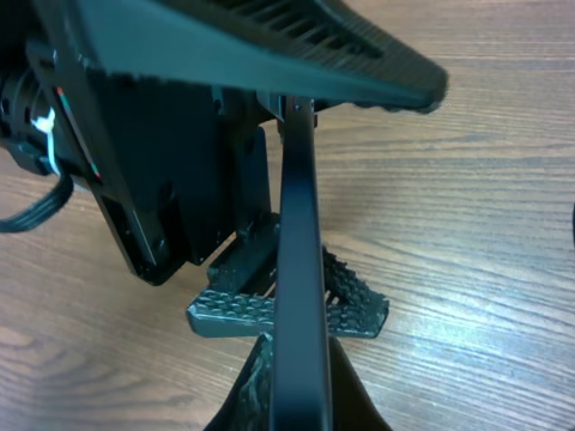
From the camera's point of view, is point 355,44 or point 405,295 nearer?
point 355,44

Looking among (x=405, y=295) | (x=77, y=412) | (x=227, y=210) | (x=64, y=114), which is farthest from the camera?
(x=77, y=412)

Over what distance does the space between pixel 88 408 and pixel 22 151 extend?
0.281 m

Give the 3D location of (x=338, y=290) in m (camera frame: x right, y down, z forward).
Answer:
(0.021, 0.031, 0.160)

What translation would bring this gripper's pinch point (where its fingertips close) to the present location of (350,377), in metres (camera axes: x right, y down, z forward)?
(0.006, -0.005, -0.024)

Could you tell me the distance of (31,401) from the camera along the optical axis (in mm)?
367

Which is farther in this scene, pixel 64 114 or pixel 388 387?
pixel 388 387

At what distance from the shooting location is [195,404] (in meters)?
0.324

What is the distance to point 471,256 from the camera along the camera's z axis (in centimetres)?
31.0

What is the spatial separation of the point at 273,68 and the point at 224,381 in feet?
0.989

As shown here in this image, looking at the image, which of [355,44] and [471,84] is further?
[471,84]

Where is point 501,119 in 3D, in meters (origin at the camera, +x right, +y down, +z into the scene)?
(0.202, -0.091, 0.352)

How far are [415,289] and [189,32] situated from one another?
0.921 feet

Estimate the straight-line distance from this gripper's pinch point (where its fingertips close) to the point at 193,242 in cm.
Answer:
8.2

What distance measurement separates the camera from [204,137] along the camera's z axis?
141mm

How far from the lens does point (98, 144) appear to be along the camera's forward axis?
0.112 meters

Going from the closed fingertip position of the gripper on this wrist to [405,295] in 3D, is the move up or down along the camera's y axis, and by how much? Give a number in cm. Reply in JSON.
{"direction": "down", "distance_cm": 3.1}

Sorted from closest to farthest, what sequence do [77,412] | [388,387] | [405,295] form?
[388,387] < [405,295] < [77,412]

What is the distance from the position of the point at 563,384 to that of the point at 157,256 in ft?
0.927

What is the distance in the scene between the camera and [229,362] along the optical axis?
0.331 metres

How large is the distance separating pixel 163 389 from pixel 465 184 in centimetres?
31.7

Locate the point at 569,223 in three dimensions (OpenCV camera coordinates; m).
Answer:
(0.228, 0.006, 0.298)

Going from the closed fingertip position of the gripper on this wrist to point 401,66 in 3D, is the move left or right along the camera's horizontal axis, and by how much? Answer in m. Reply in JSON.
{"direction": "right", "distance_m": 0.019}

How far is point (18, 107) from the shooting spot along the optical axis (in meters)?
0.150

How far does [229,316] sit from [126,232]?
5.0cm

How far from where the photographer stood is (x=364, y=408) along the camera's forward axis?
60 mm

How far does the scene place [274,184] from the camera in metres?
0.379
